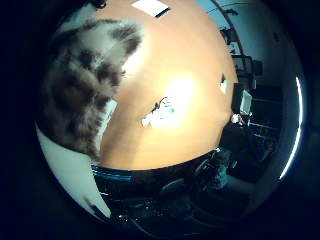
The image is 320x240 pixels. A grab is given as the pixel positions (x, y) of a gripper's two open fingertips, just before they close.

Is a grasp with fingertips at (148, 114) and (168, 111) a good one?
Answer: No

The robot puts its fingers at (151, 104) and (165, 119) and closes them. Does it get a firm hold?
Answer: Yes

